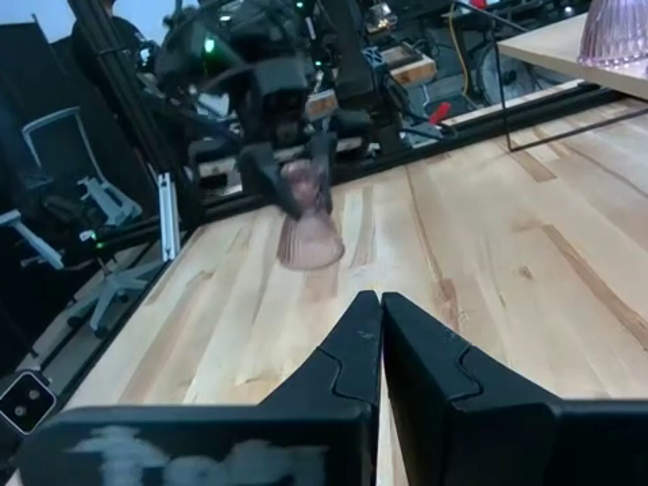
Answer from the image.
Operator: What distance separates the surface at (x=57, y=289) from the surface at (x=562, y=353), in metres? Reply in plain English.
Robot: The distance separating the surface at (x=57, y=289) and the surface at (x=562, y=353) is roughly 2.743 metres.
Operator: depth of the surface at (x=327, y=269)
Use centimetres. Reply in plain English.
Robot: The distance from the camera to the surface at (x=327, y=269) is 49.2 centimetres.
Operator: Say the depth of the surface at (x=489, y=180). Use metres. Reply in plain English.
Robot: The estimated depth of the surface at (x=489, y=180) from the camera is 0.551 metres.
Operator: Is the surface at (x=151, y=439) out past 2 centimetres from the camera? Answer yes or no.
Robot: Yes.
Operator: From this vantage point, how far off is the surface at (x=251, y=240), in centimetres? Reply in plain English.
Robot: The camera is separated from the surface at (x=251, y=240) by 64.4 centimetres.
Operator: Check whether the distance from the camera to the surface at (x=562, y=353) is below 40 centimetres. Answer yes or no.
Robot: Yes.
